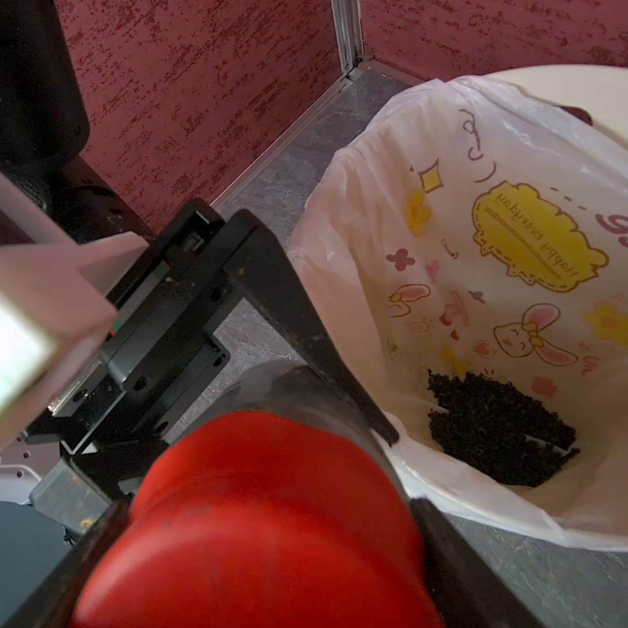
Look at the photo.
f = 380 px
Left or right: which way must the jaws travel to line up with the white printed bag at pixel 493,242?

My answer: right.

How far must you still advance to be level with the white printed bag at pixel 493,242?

That'd be 250 millimeters.

